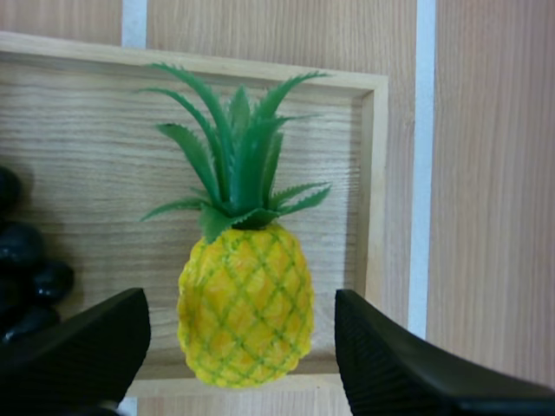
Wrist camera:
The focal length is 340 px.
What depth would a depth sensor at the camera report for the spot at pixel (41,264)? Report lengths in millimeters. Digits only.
145

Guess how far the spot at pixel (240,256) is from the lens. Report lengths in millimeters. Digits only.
124

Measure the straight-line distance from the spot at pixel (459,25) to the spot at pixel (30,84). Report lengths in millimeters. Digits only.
238

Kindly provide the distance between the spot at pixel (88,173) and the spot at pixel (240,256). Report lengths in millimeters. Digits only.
96

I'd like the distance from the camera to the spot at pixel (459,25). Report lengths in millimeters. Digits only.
202

